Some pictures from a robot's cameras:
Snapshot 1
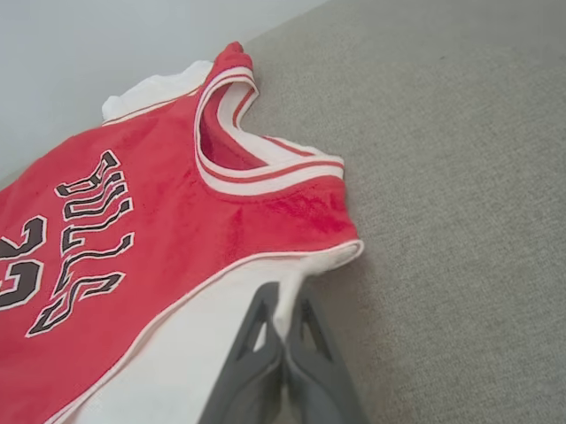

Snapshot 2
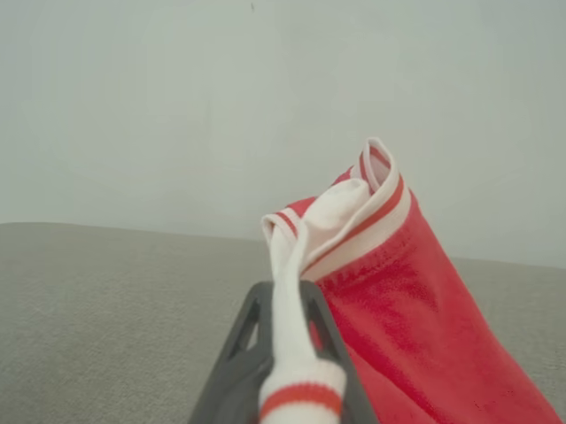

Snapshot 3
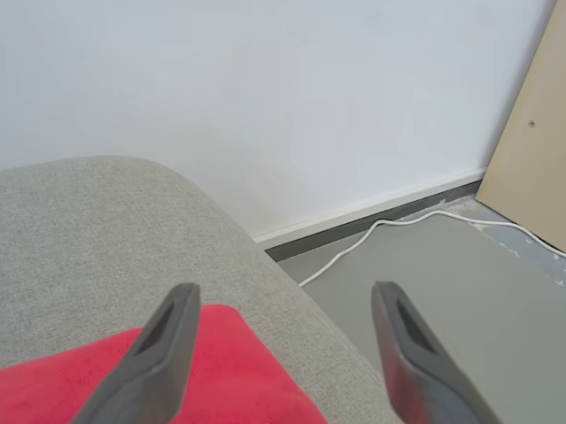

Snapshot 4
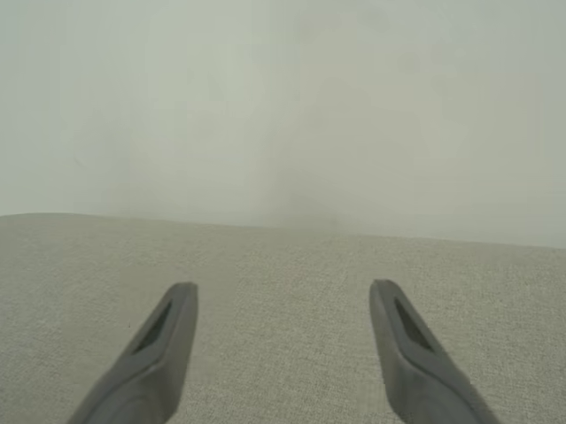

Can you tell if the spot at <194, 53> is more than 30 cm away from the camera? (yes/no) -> yes
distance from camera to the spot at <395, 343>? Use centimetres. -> 8.5
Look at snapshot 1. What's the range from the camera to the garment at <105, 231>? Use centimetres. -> 27.9
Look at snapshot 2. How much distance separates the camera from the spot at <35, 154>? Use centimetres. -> 75.4
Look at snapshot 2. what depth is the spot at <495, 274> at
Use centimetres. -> 35.1
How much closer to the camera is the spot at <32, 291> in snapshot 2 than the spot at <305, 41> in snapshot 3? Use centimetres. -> 19.8
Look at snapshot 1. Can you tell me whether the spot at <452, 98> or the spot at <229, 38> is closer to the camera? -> spot at <452, 98>
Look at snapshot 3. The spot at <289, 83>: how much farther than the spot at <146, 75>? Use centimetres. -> 10.7
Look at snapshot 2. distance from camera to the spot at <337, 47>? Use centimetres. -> 51.2
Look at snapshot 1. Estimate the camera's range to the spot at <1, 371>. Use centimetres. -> 22.5
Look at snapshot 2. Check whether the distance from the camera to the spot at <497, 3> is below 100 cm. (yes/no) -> yes
